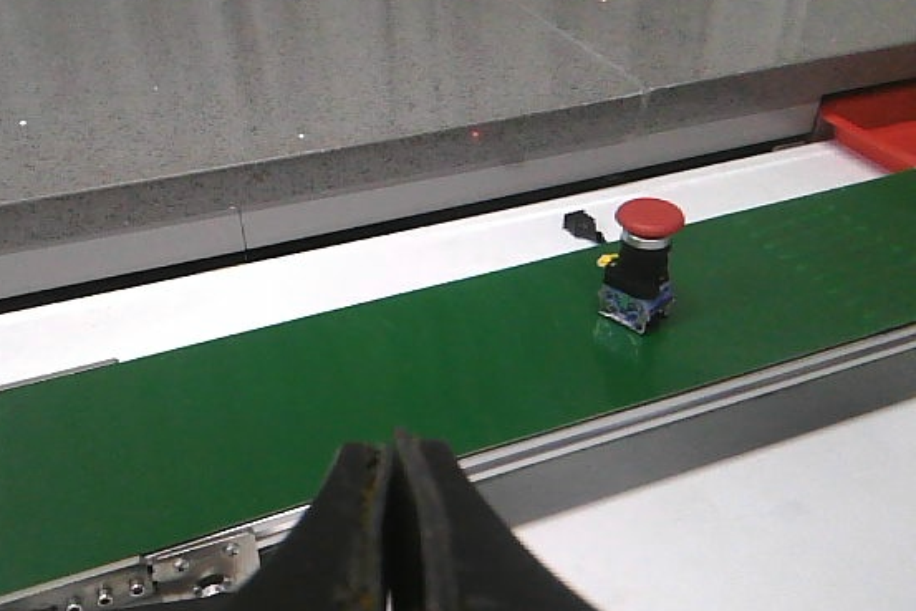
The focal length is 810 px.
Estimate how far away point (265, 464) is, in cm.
43.1
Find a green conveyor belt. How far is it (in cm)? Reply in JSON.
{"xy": [123, 461], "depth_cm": 43.7}
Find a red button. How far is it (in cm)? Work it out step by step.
Pixel: (648, 217)
Endpoints: (617, 218), (683, 218)
Size in pixels = 683 - 617 = 66 px
Physical size ≈ 3.6 cm
Depth = focal length · physical size / size in pixels = 810 · 3.6 / 66 = 44.2 cm
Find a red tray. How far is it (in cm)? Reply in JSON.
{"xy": [873, 123], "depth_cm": 84.4}
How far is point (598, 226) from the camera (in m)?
0.736
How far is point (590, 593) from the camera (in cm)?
44.0
